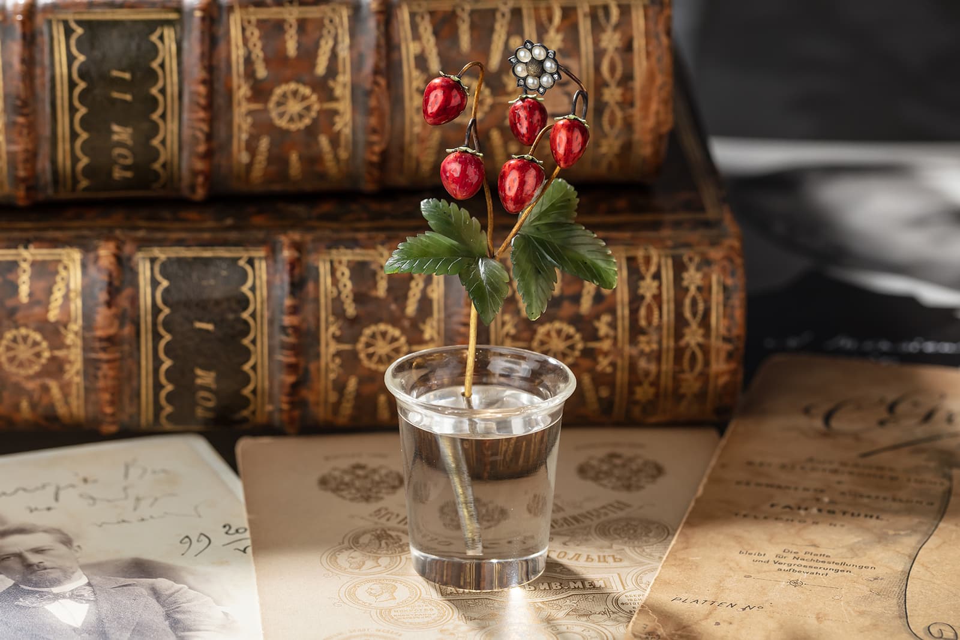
Is the clear glass tumbler less than 200mm away from where the picture was taken?
A: Yes B: No
Answer:
B
Please tell me whether the spot at (638, 77) or the glass rim is farther from the camera.
A: the spot at (638, 77) B: the glass rim
Answer:
A
Checking: how far is the green jade leaf seen at (557, 249) from my camera right now?
A: 860mm B: 1885mm C: 392mm D: 179mm
Answer:
C
Find the distance between the clear glass tumbler seen at (479, 460) and the glass rim seen at (483, 412).
Answer:
13mm
For this image, determine the depth of the enamelled berry cluster.
A: 626mm B: 384mm C: 235mm
Answer:
B
